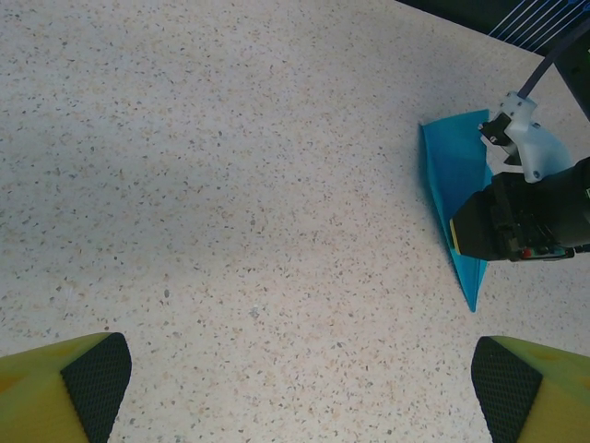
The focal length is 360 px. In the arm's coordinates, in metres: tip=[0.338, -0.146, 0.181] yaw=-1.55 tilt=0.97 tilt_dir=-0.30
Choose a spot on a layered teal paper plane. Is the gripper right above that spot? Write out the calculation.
Layered teal paper plane: pixel (457, 170)
Where the gripper would land: (194, 370)
Error right in the image ~ 0.247 m
Error up in the image ~ 0.203 m
Image right, in the arm's axes = (cos(yaw), sin(yaw)) = (cos(-1.55), sin(-1.55)) = (0.021, -1.000)
Image up, in the arm's axes = (-sin(yaw), cos(yaw)) = (1.000, 0.021)
Move = error right * image right + error up * image up = 0.247 * (0.021, -1.000) + 0.203 * (1.000, 0.021) = (0.208, -0.243) m
Target = tip + move = (0.338, -0.146) + (0.208, -0.243) = (0.546, -0.389) m
Length of the move = sqrt(0.208**2 + (-0.243)**2) = 0.320 m
Lined up (within 0.02 m)? 0.320 >= 0.02, so no
